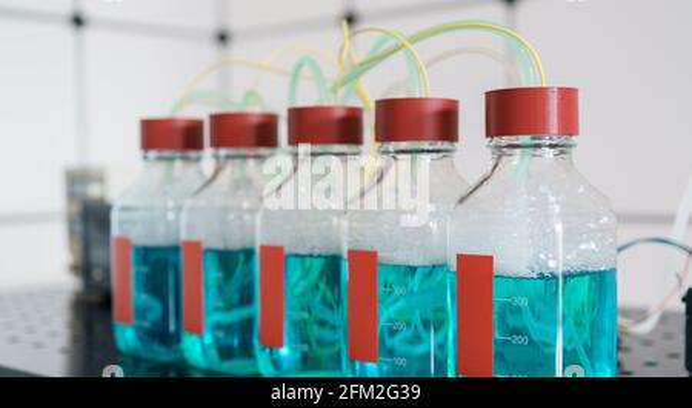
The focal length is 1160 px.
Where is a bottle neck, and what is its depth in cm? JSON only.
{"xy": [532, 148], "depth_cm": 68.0}
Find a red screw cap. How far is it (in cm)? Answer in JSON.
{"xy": [532, 111], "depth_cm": 66.3}
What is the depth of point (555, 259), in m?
0.665
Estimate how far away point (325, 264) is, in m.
0.764
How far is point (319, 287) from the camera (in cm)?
76.4
